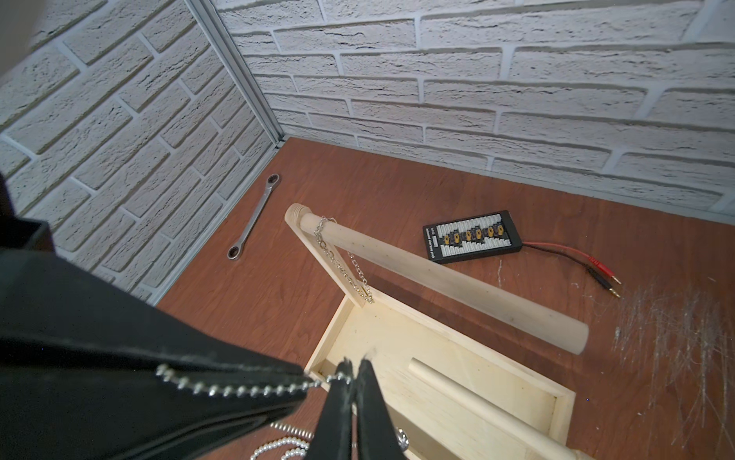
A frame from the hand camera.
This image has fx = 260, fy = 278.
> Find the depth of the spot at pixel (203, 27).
55.7 cm
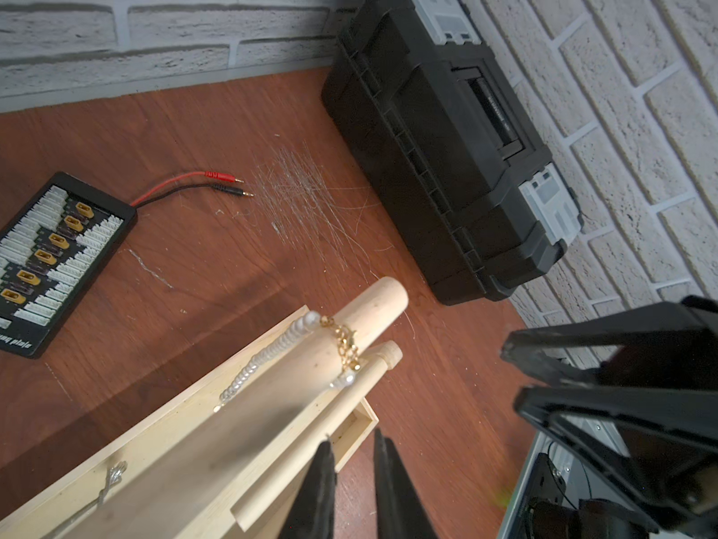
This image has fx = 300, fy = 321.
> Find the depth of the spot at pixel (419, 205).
44.1 cm
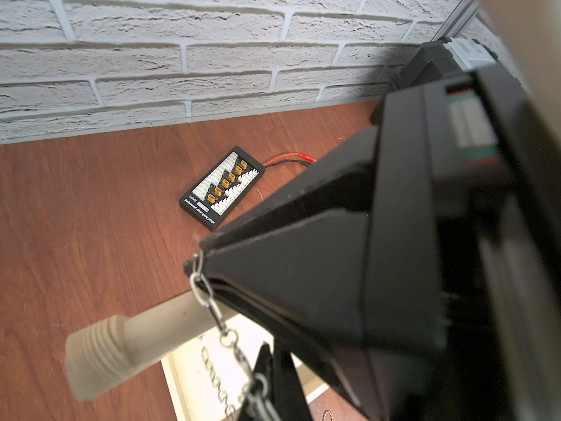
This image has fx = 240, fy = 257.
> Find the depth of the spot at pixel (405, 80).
48.3 cm
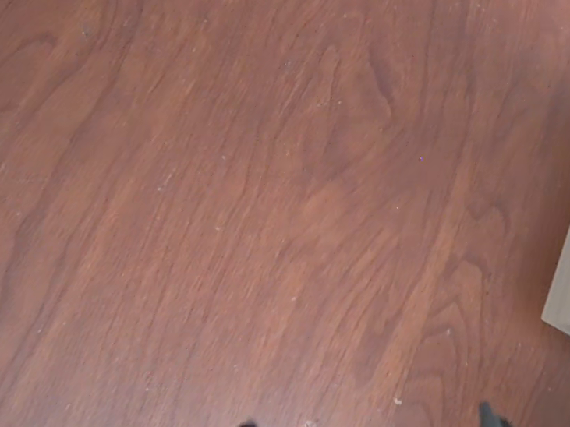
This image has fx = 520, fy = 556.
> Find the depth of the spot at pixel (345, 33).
28.8 cm
